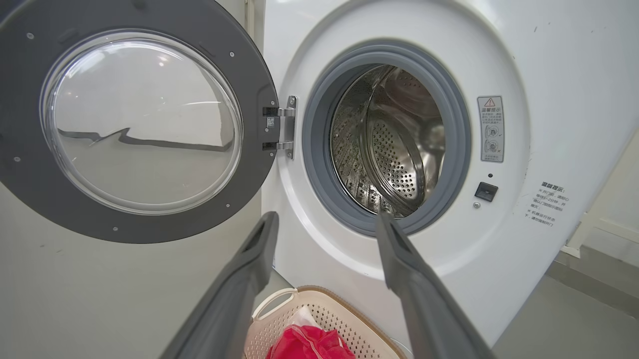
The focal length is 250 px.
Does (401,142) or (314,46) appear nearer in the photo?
(314,46)

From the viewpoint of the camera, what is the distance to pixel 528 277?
0.289 metres

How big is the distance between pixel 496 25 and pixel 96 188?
60.3 centimetres

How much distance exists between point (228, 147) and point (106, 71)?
0.697 ft

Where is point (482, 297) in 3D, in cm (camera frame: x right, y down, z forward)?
(22.9, 16.5, 33.2)

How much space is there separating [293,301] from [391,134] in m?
0.526

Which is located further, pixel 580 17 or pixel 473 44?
pixel 473 44

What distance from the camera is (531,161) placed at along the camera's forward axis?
0.265 meters

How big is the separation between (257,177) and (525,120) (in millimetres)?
465

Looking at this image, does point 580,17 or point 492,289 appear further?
point 492,289

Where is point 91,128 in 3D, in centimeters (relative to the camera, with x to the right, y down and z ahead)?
(-34.1, -7.5, 35.7)

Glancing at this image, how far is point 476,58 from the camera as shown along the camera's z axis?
29.0 centimetres

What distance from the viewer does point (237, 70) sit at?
43.7cm

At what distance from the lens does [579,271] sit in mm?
785

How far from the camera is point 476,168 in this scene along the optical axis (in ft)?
1.059

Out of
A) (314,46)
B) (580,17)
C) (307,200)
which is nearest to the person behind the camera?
(580,17)

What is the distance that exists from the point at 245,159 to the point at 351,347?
0.445 m

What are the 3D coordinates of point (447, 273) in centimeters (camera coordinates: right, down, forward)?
(19.4, 14.2, 36.2)

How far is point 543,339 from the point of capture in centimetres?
62.0

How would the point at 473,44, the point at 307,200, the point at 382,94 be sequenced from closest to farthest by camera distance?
the point at 473,44
the point at 307,200
the point at 382,94

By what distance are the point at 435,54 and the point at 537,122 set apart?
0.148 m

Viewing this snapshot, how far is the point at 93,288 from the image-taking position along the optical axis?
2.033 ft

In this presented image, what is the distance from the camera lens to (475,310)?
13.49 inches
